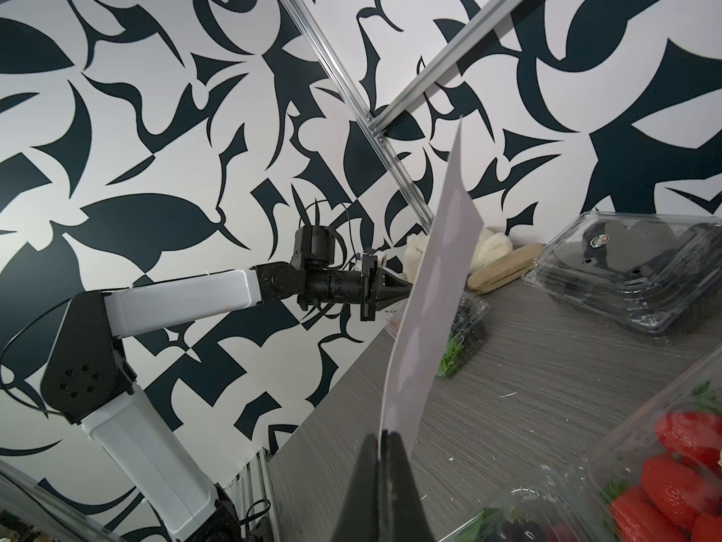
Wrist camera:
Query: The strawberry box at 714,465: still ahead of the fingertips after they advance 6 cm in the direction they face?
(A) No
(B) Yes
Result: B
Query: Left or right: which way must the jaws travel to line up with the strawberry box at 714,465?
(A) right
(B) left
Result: A
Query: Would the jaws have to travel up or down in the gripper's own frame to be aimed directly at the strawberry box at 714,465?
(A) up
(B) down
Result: B
